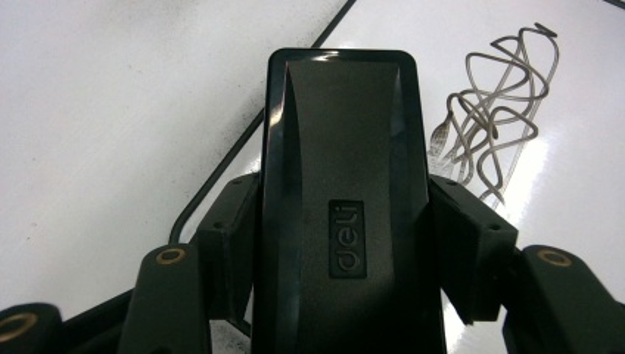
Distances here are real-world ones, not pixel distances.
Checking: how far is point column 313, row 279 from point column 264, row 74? 101mm.
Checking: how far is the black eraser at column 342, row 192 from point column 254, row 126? 67mm.
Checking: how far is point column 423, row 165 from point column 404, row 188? 8mm.
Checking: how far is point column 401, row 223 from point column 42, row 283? 132mm.
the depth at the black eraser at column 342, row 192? 81mm.
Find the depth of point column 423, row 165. 84mm.
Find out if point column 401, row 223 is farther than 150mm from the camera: No.
